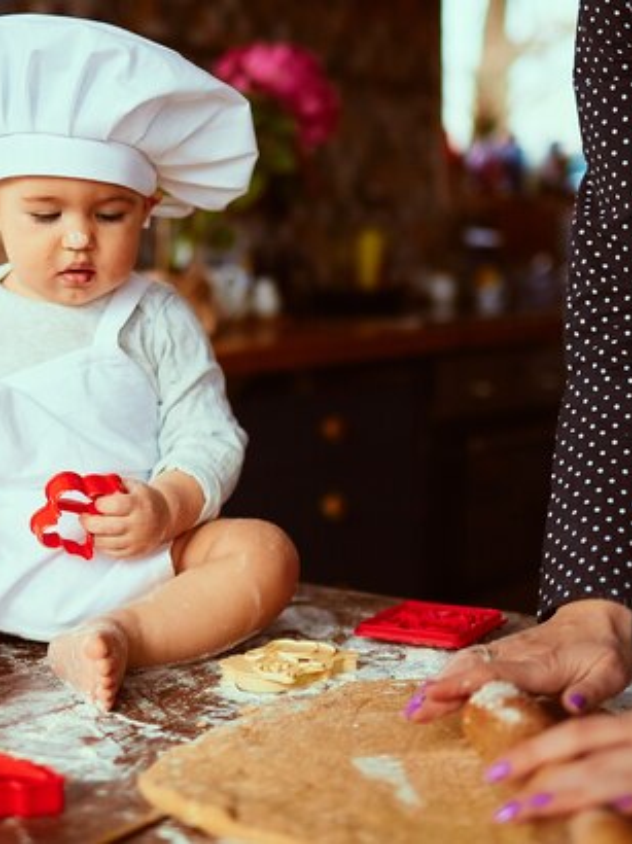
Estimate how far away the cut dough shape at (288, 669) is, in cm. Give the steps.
Edges: (223, 679), (352, 651)
Real span across the line of sight: about 10.7 cm
Apparent span = sqrt((352 - 223)^2 + (679 - 651)^2) = 132 px
Focal length: about 1410 px
Depth = focal length * real span / apparent span = 1410 * 10.7 / 132 = 114.3 cm
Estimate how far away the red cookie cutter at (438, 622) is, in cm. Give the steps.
Edges: (366, 618), (494, 632)
Real span across the line of sight: about 11.8 cm
Apparent span = sqrt((494 - 366)^2 + (632 - 618)^2) = 129 px
Depth = focal length * real span / apparent span = 1410 * 11.8 / 129 = 129.0 cm
